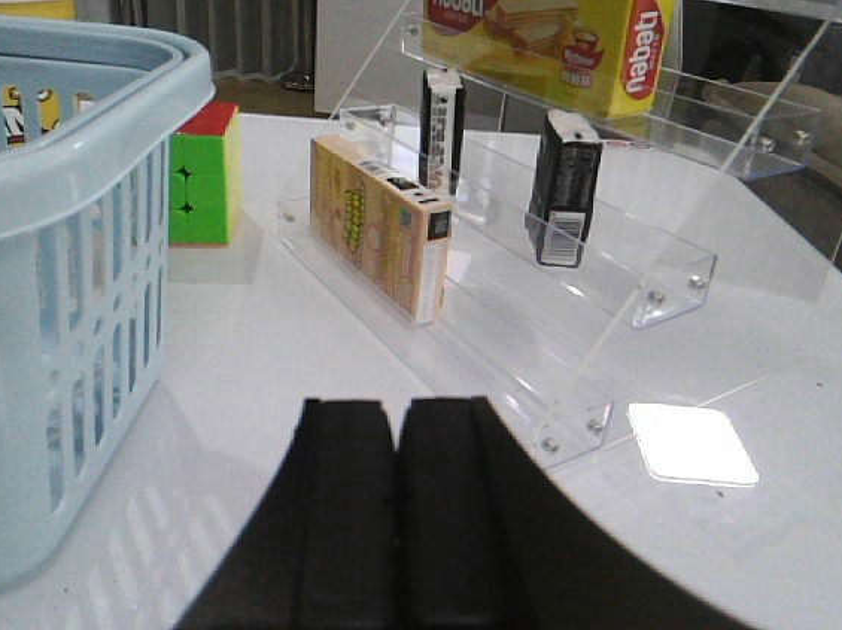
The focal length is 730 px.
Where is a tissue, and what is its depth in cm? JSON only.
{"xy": [568, 189], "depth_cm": 38.8}
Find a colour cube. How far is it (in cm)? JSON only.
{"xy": [203, 176], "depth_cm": 54.0}
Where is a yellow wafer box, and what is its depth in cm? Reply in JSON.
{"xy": [552, 14], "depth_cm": 44.4}
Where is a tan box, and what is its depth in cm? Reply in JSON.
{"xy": [376, 227], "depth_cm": 49.0}
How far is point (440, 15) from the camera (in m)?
0.535
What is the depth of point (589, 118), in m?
0.440
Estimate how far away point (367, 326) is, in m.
0.482
